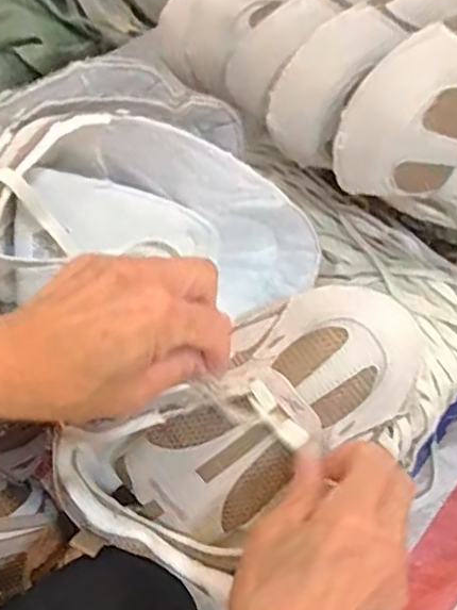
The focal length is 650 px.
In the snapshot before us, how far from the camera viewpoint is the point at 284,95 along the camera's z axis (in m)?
0.44

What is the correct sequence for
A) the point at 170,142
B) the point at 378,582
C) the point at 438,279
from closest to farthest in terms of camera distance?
the point at 378,582
the point at 170,142
the point at 438,279

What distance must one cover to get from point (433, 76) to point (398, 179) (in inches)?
2.19

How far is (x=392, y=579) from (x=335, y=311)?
0.16 meters

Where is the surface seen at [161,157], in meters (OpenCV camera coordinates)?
(-0.041, -0.081, 0.417)

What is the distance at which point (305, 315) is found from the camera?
0.40m

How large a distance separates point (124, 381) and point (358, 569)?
13.7 centimetres

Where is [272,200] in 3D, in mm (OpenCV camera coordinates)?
(27, -60, 448)

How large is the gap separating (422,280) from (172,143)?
21.0 centimetres

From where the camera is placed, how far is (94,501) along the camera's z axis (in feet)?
1.19

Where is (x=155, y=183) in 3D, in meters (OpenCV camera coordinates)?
(-0.047, -0.070, 0.438)

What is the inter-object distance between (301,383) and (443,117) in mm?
172

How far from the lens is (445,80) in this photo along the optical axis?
0.41 meters

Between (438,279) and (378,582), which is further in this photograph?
(438,279)

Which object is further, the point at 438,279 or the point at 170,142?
the point at 438,279

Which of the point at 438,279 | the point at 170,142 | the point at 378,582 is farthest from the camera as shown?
the point at 438,279

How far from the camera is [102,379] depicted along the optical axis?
0.29 meters

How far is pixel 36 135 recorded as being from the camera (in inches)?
14.42

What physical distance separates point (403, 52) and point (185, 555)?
0.995 feet

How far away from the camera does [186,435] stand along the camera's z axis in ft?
1.27

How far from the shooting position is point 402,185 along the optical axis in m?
0.44

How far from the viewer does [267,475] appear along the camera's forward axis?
0.38m
